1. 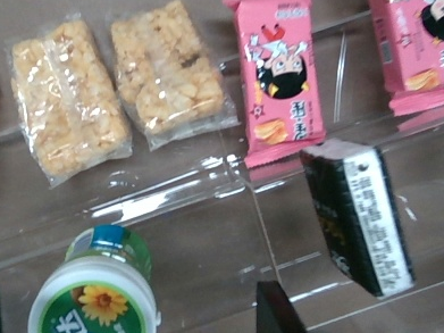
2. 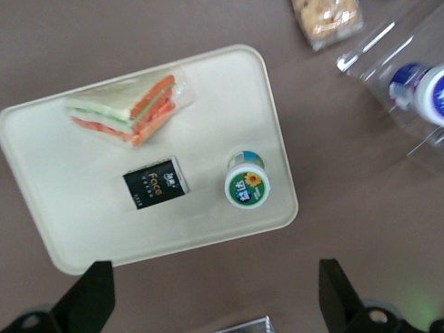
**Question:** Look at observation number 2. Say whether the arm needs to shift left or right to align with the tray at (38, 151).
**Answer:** Left

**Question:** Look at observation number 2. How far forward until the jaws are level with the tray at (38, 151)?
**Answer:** About 34.3 cm

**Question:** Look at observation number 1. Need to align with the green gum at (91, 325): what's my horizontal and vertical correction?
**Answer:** 1.9 cm left and 3.0 cm down

